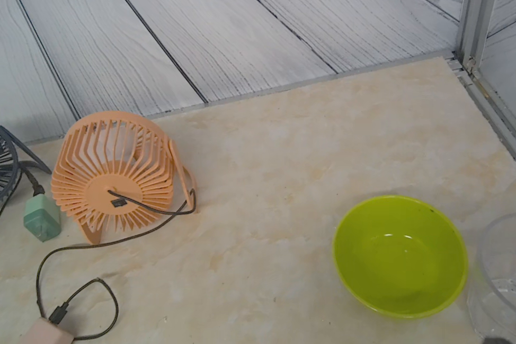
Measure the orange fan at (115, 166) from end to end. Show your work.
Actual span ≈ 13.1 cm
Endpoints: (97, 112), (137, 228)
Span in the image = √((137 - 97)² + (228 - 112)²) = 123 px
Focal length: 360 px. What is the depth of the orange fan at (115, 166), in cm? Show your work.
Distance = focal length · actual span / span in the image = 360 · 13.1 / 123 = 38.3 cm
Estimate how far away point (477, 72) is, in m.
0.521
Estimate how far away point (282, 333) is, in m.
0.333
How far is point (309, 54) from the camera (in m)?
0.566
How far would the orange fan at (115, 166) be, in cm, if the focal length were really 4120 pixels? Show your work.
Distance = focal length · actual span / span in the image = 4120 · 13.1 / 123 = 438.8 cm
